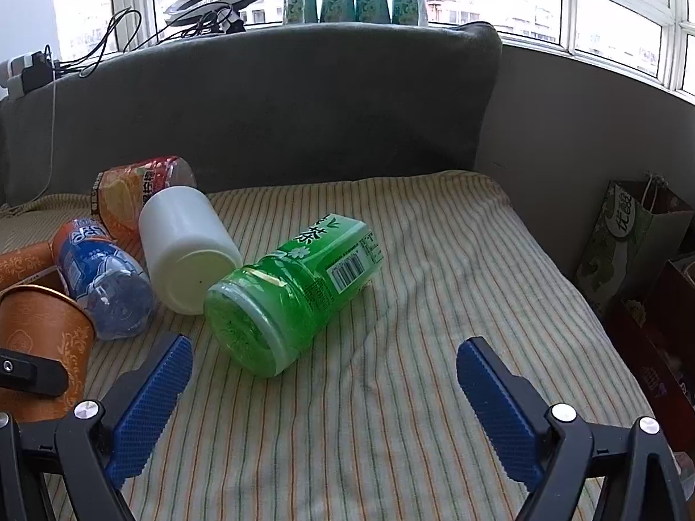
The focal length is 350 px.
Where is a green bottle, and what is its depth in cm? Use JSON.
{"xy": [291, 281], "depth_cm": 19.9}
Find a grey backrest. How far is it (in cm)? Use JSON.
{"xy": [252, 111], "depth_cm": 41.7}
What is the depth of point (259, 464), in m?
0.160
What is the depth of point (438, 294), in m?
0.263
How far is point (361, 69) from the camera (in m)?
0.392
